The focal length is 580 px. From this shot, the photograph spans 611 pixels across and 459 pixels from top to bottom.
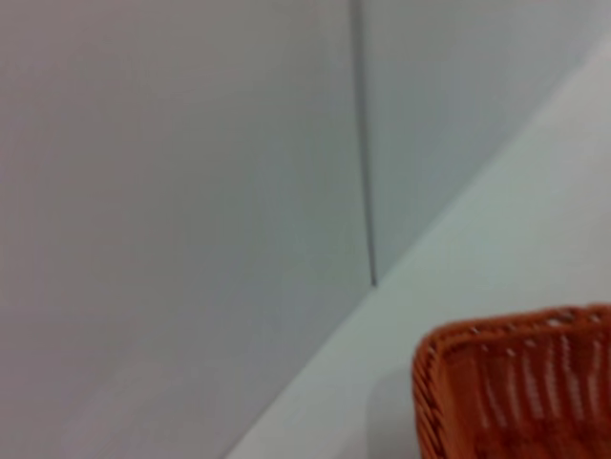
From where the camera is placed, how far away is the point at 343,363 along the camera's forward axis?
43.2 centimetres

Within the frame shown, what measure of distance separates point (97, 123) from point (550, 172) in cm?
45.3

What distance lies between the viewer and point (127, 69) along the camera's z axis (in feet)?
0.707

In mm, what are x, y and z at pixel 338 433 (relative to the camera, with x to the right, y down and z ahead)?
(26, 136, 394)

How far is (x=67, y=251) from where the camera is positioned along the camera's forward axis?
22.7 centimetres

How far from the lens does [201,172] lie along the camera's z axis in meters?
0.266

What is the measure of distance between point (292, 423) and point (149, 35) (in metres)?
0.283

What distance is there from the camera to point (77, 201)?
0.222 metres

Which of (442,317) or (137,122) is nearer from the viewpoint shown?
(137,122)

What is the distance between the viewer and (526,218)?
1.661 ft

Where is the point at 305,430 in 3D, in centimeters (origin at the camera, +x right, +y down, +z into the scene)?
(0.5, 13.6, 40.0)

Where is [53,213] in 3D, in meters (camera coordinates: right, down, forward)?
(-0.090, -0.007, 0.216)

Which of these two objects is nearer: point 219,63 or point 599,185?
point 219,63

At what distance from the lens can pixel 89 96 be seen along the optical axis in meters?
0.208

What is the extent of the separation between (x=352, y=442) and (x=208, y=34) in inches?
10.87

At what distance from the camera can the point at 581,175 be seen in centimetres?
53.7

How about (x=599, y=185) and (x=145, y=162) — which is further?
(x=599, y=185)

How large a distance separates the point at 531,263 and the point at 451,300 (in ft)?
0.240

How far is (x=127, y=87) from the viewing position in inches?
8.60

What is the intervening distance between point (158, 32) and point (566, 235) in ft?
1.273
